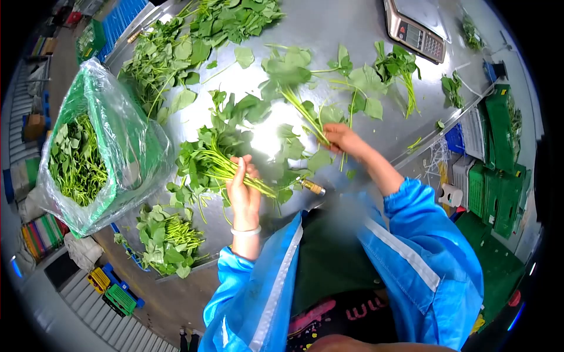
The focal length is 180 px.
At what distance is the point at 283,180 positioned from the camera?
57.7cm

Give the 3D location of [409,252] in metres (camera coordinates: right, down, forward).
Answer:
(0.170, 0.089, 0.162)

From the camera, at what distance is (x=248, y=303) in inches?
9.39

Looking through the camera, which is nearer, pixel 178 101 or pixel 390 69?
pixel 390 69

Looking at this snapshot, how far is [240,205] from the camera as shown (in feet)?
1.258

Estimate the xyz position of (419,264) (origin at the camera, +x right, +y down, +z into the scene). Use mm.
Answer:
(171, 96, 139)

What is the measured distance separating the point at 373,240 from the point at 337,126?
261 millimetres

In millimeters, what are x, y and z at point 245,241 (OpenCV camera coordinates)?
(-59, 136, 393)

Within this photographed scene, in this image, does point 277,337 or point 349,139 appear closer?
point 277,337

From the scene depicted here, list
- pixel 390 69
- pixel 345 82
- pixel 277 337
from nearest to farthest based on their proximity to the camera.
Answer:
1. pixel 277 337
2. pixel 390 69
3. pixel 345 82

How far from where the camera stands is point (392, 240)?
194 millimetres

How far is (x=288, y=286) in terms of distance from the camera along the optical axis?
23.2cm

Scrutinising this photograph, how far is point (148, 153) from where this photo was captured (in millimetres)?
445

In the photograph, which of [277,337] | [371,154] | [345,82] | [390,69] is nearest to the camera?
[277,337]

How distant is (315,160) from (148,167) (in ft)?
1.640

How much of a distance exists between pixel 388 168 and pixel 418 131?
392 millimetres

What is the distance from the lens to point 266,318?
0.624 ft

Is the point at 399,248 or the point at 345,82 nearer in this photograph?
the point at 399,248

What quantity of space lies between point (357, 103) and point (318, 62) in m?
0.184

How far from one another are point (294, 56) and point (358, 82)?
22.8 cm

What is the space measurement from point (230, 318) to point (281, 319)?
0.094 metres

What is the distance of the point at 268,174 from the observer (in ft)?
1.884

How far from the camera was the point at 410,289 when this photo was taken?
12.8cm
